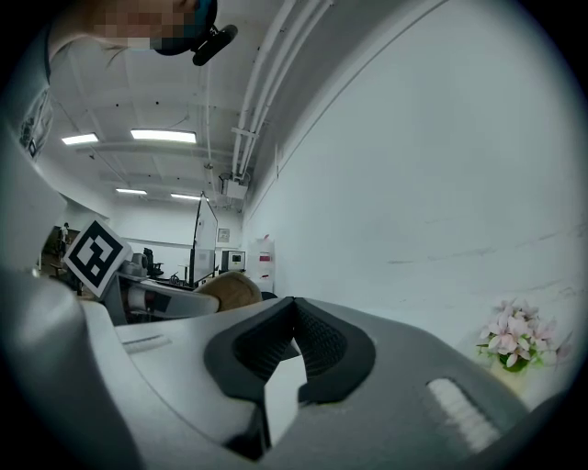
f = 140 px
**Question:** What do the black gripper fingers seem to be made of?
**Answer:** They seem to be made of rubber or a soft plastic.

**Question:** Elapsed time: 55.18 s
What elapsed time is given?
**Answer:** The elapsed time given is 55.18 s.

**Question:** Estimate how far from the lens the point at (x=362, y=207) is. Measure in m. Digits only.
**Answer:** 0.56

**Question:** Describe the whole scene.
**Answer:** A gripper with black fingers is in the foreground, in a large room with white walls and a white ceiling with lights and pipes. Pale pink flowers with green leaves are at the right, and a square black-and-white marker is at the left. Part of a person is at the top left, and there is office furniture in the background.

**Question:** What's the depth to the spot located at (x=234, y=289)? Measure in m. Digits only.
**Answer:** 0.17

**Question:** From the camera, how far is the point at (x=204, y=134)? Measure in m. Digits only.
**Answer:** 2.15

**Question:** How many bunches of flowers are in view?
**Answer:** There is one bunch of flowers.

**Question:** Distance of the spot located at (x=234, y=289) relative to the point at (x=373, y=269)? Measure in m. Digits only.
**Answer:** 0.50

